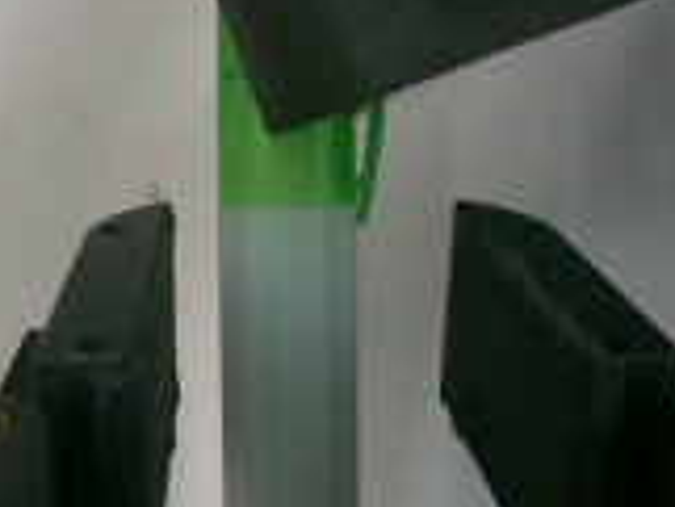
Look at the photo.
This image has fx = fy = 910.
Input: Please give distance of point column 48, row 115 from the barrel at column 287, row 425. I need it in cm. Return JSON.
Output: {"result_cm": 10.0}
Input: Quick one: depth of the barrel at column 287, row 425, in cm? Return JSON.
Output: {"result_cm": 9.1}
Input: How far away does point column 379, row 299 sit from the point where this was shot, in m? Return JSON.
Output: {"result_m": 0.171}
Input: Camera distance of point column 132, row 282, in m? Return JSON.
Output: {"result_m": 0.085}
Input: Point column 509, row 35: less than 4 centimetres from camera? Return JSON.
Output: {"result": false}
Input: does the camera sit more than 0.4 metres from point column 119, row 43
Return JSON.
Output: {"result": false}
